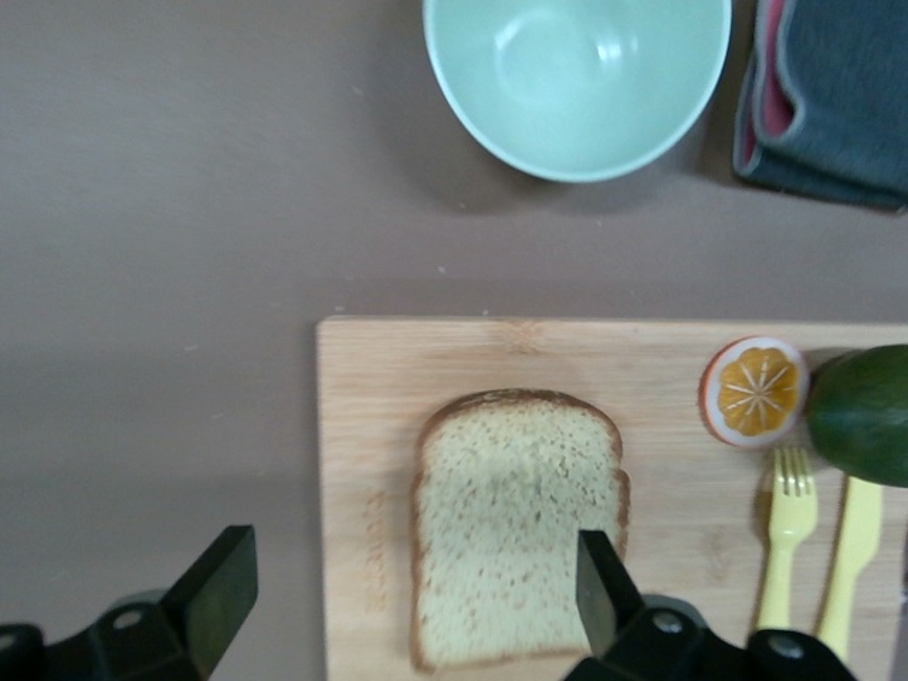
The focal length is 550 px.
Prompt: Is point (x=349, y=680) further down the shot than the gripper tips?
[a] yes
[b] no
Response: a

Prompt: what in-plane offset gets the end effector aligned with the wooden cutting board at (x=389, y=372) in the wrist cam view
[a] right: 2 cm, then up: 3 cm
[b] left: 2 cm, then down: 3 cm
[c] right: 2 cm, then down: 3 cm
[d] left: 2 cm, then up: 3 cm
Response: d

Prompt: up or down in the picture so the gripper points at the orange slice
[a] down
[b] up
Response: b

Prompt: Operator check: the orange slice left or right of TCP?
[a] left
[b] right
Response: b

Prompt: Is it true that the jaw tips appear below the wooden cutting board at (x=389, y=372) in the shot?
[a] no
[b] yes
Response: b

